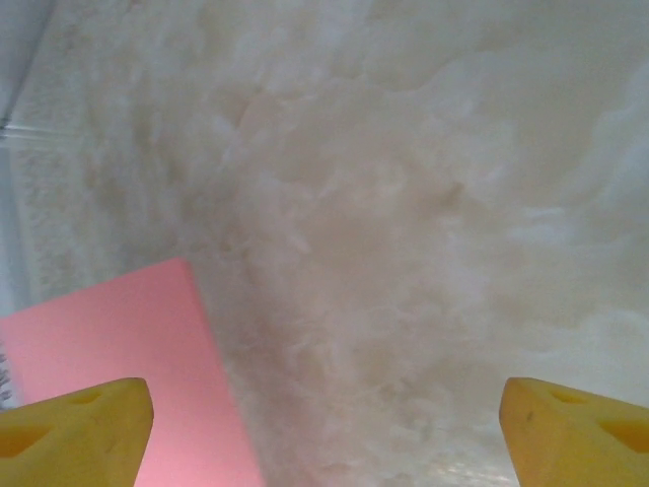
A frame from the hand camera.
Question: quick check: the pink paper at [136, 325] left or right of the tool tip
Answer: Left

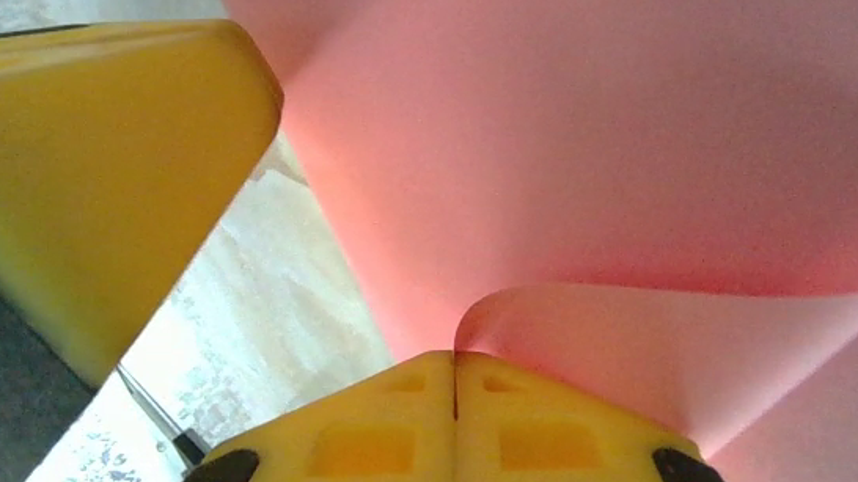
Question: quick check: the pink paper at [602, 27] left or right of the tool tip
Answer: Right

